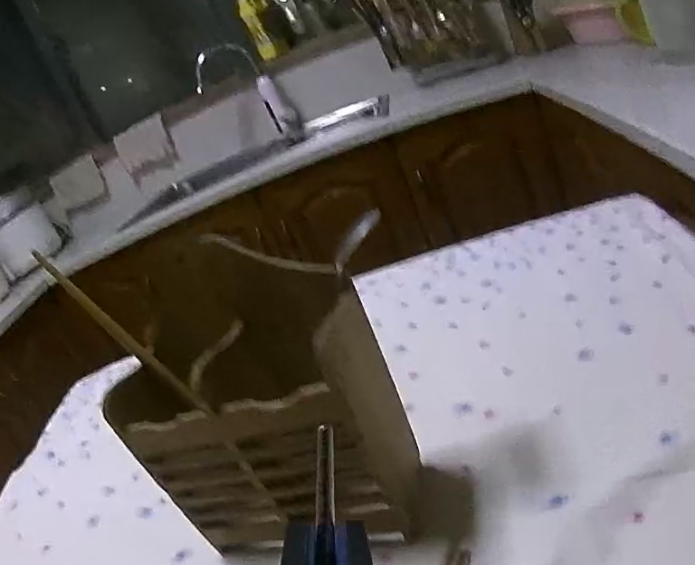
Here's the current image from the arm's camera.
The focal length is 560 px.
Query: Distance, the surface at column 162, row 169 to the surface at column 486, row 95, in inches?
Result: That's roughly 46.1 in.
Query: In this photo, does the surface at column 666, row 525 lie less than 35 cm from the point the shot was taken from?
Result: Yes.
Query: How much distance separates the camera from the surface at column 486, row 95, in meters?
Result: 1.203 m or so.
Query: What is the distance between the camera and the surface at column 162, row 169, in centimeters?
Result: I'd say 187.8 cm.
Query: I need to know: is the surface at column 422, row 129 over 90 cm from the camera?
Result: Yes.
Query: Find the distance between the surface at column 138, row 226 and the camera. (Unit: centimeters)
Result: That's 141.0 cm.
